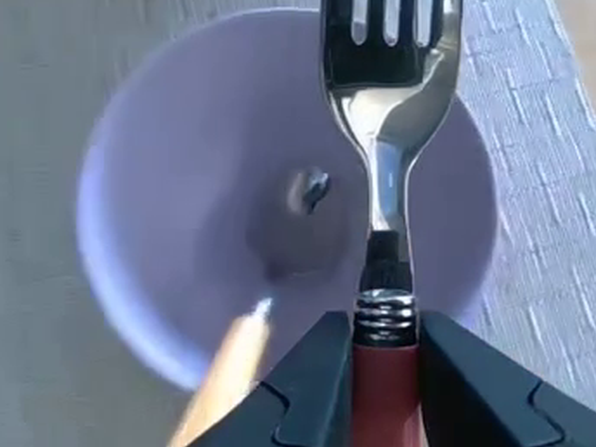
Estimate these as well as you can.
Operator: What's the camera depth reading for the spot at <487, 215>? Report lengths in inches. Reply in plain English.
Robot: It's 7.8 in away.
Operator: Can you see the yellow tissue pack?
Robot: no
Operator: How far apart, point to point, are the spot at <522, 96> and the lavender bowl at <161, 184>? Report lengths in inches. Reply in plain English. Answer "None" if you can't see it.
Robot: Best guess: 7.6 in.
